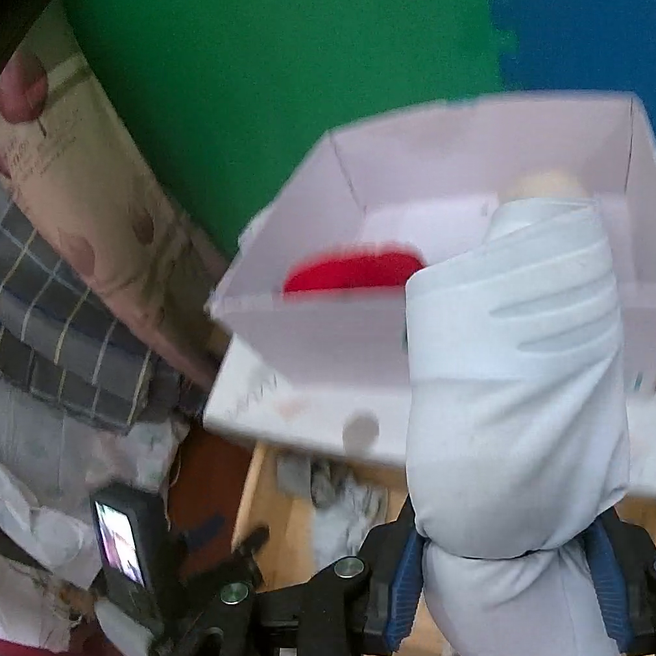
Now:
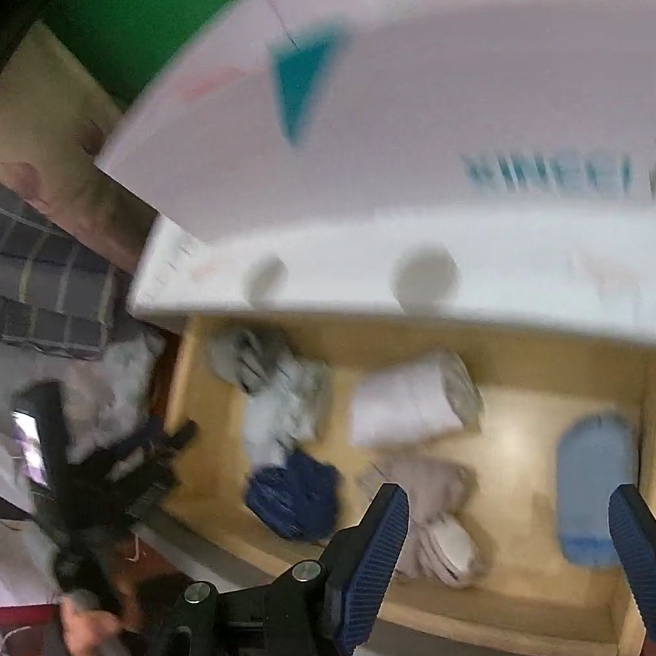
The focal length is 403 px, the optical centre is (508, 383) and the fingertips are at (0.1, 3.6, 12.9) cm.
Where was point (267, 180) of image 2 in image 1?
[370, 359]
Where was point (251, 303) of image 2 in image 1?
[345, 448]
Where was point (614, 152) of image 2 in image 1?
[631, 370]
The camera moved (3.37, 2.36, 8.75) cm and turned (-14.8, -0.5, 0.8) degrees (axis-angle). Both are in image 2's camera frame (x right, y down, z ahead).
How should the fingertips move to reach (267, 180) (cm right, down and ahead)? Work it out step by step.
Match in image 1: (370, 359)
Lens distortion: too large to triangulate
Estimated depth ≈ 15.7 cm
Right of the camera ≈ -12.2 cm
Down from the camera ≈ -10.3 cm
From the fingertips = (right, down, depth) - fingertips = (-12.2, -10.3, 15.7) - (0.1, 3.6, 12.9) = (-12.3, -13.9, 2.8) cm
Would closing now pinch that exact spot? no
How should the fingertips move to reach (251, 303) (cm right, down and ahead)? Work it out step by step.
Match in image 1: (345, 448)
Lens distortion: too large to triangulate
Estimated depth ≈ 19.6 cm
Right of the camera ≈ -14.9 cm
Down from the camera ≈ -4.7 cm
From the fingertips = (right, down, depth) - fingertips = (-14.9, -4.7, 19.6) - (0.1, 3.6, 12.9) = (-15.0, -8.3, 6.7) cm
Would closing now pinch that exact spot? no
